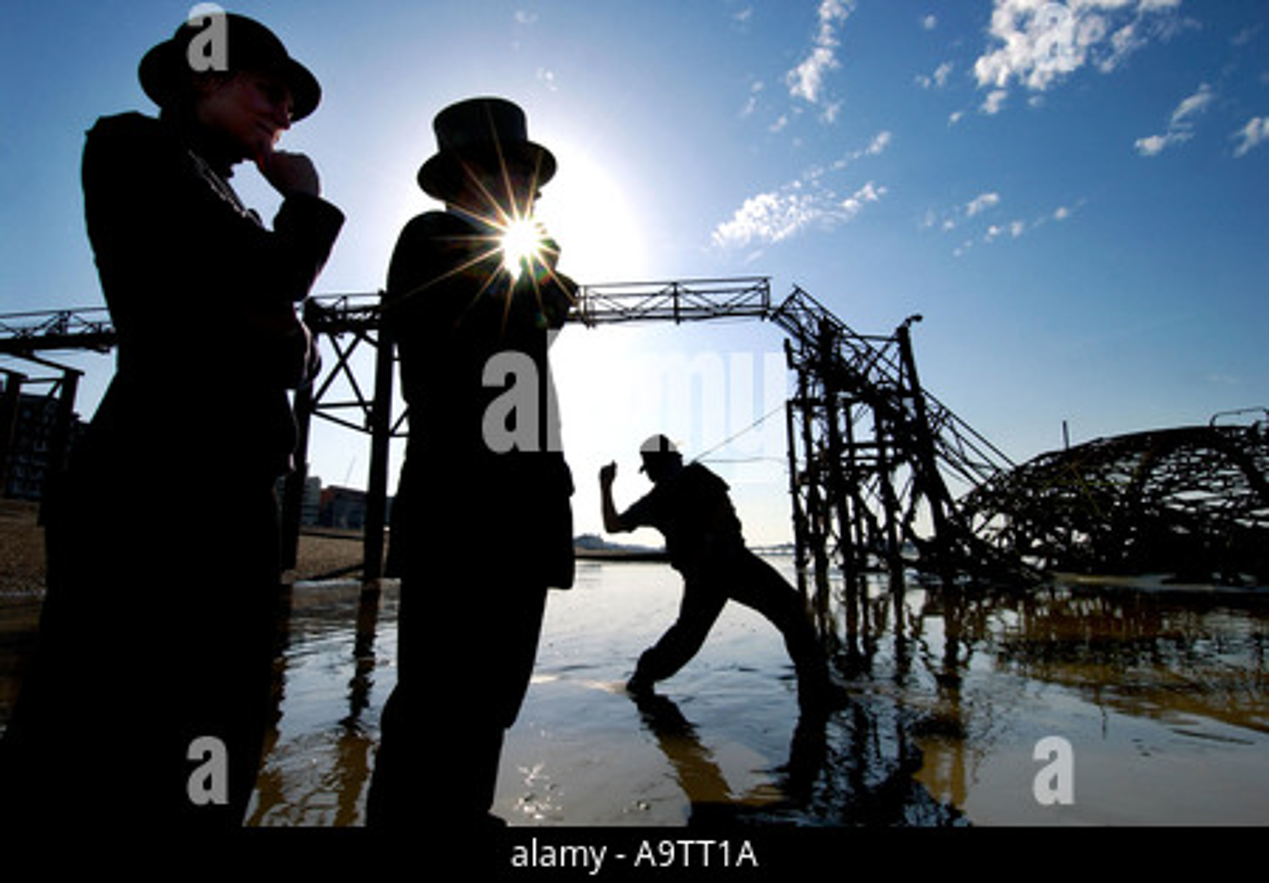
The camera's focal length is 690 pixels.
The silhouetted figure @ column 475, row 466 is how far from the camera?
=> around 1.49 meters
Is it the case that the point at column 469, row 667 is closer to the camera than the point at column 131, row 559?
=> no
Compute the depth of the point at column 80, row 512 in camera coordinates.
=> around 1.09 meters
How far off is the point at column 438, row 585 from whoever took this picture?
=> around 1.42 meters
